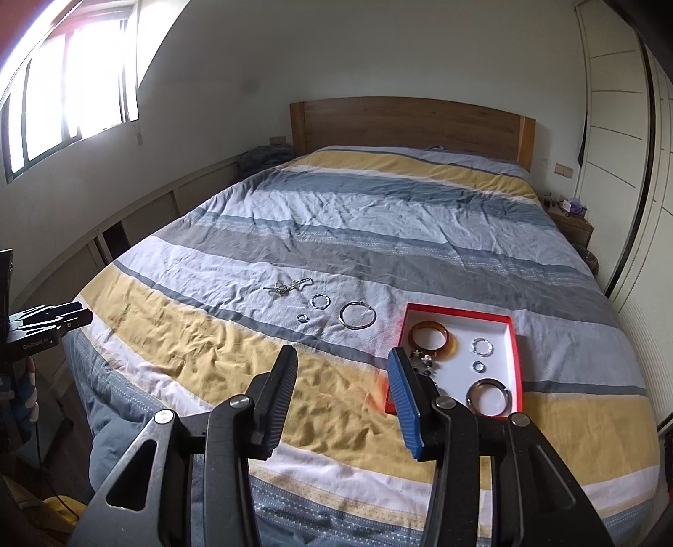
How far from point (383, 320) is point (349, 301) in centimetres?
8.7

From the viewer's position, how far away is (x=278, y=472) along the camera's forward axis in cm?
26.3

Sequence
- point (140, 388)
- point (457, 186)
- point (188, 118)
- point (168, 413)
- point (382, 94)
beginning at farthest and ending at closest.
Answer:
point (382, 94) > point (188, 118) > point (457, 186) > point (140, 388) > point (168, 413)

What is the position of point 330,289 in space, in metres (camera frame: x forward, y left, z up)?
(0.562, 0.026, -0.006)

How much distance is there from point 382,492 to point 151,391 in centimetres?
42.3

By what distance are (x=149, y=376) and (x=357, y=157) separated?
1515mm

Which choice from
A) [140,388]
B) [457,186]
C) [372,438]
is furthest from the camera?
[457,186]

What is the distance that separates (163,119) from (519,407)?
2.065 meters

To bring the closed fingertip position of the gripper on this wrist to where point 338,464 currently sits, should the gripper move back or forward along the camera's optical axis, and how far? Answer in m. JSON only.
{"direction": "forward", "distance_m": 0.147}

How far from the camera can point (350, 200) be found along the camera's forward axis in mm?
1021

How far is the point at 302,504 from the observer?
0.230 m

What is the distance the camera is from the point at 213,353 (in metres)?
0.427

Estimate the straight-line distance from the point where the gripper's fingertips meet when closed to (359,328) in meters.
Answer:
0.349

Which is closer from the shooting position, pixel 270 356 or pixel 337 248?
pixel 270 356

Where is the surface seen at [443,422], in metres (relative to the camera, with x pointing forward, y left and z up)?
(0.070, -0.032, -0.043)

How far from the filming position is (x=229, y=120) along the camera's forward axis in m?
1.642

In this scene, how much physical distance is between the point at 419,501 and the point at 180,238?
1.006 meters

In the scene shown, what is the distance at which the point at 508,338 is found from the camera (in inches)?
15.63

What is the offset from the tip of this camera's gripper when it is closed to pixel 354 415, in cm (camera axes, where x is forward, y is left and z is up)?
(20.9, -1.6, -14.6)

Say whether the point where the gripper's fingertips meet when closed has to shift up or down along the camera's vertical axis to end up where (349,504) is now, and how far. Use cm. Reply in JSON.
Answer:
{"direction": "down", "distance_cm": 22.0}

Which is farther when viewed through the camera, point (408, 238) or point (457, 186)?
point (457, 186)

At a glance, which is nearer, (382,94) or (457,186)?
(457,186)

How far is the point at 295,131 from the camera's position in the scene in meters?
1.829

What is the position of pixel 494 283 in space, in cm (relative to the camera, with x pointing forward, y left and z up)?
(54.9, -36.4, 0.8)

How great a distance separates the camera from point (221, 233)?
83.2cm

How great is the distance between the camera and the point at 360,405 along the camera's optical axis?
1.152 feet

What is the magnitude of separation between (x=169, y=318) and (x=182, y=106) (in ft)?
5.351
